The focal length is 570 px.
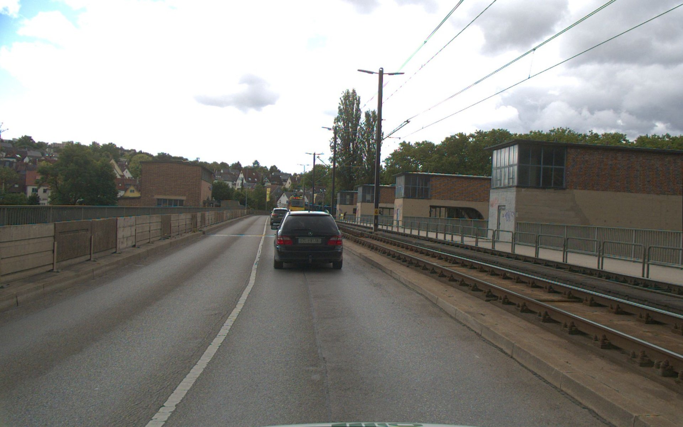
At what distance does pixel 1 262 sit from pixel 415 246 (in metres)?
15.3

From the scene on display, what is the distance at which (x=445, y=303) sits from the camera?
9.14 meters

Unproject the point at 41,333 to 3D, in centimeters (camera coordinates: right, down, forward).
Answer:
(-379, 146, 712)

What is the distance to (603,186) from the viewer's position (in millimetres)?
32384

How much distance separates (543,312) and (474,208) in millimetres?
54526

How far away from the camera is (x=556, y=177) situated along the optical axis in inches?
1296

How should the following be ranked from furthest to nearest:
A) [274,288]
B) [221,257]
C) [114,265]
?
[221,257]
[114,265]
[274,288]

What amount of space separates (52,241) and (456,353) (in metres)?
8.28

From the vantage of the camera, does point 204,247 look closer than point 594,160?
Yes

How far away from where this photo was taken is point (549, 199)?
3195 centimetres

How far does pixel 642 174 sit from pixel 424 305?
28196 millimetres

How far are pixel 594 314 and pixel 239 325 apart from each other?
5.21m

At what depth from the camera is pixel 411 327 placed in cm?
765

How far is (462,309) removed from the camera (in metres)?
8.35

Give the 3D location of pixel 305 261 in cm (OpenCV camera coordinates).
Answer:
(-98, 117, 1368)

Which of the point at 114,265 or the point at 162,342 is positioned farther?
the point at 114,265

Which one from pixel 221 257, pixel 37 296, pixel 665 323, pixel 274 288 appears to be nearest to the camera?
pixel 665 323

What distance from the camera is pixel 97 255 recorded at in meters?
13.6

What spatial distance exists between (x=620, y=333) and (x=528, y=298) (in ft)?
12.0

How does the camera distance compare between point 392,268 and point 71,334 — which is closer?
point 71,334

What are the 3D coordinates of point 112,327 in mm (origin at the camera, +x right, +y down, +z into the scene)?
(-3029, 1445, 7419)

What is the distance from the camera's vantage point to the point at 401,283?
39.7ft

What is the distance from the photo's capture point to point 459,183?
195ft
